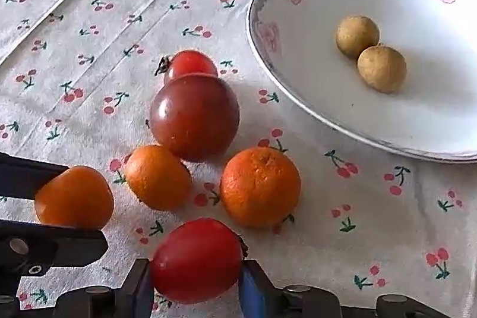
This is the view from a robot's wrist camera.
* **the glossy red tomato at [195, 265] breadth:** 26 mm
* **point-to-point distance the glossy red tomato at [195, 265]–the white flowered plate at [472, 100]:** 192 mm
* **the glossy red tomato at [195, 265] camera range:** 136 mm
